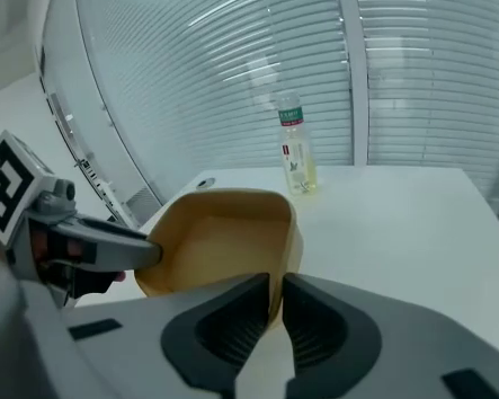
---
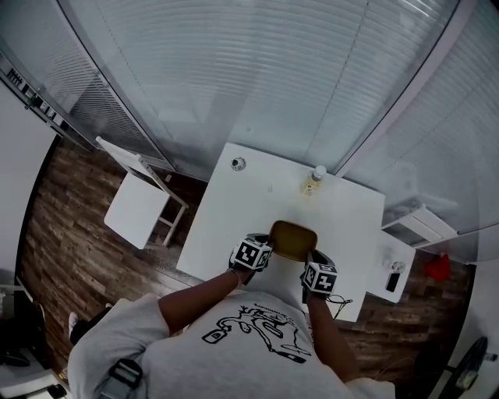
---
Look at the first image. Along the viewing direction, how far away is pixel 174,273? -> 18.5 cm.
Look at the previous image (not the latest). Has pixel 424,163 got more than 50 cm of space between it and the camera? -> Nope.
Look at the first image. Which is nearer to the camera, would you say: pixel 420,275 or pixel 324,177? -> Pixel 420,275.
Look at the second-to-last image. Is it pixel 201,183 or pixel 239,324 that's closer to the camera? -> Pixel 239,324.
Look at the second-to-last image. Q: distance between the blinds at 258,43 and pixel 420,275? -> 50.2 cm.
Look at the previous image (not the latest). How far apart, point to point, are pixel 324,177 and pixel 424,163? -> 24.9 cm.
